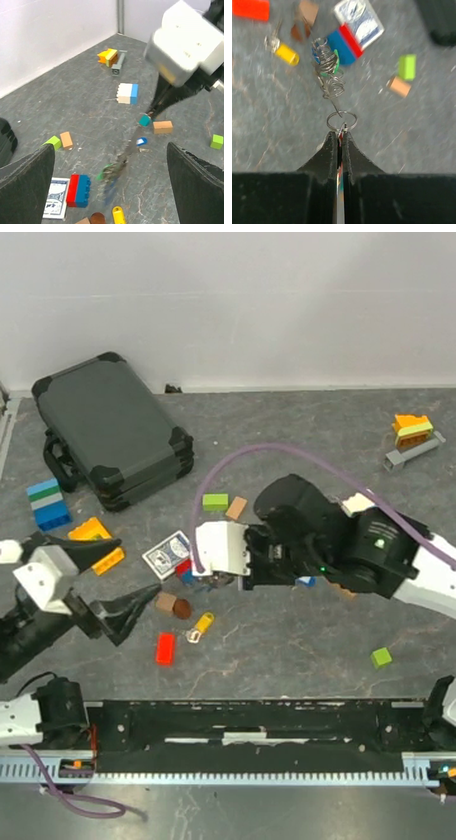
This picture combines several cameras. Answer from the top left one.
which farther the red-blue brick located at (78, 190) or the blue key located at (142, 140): The blue key
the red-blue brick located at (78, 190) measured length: 2.7 inches
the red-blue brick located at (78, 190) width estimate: 1.8 inches
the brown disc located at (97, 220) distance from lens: 16.6 inches
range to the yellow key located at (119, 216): 17.7 inches
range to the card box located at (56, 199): 18.3 inches
